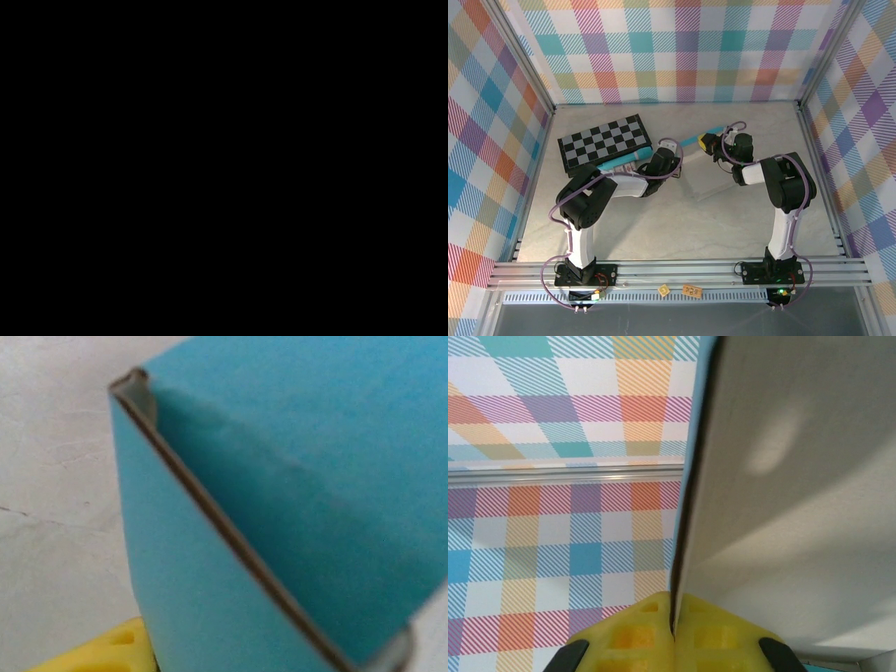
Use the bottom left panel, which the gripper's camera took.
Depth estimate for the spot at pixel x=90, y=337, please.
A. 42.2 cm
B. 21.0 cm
B
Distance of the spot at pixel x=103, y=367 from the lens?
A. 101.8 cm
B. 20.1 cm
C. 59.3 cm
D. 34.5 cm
B
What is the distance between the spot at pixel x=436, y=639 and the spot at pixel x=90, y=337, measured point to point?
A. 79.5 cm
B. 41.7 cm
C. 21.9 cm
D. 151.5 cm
C
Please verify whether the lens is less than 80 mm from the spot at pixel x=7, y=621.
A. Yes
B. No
B
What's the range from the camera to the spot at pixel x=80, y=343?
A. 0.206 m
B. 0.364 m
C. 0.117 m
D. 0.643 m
A
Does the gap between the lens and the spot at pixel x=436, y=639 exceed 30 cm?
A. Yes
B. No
B
